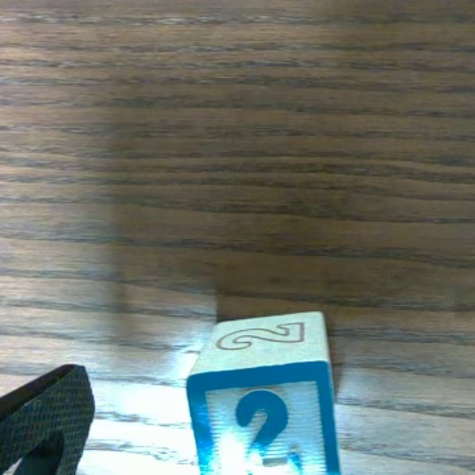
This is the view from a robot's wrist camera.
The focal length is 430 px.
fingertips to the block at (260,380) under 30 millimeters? yes
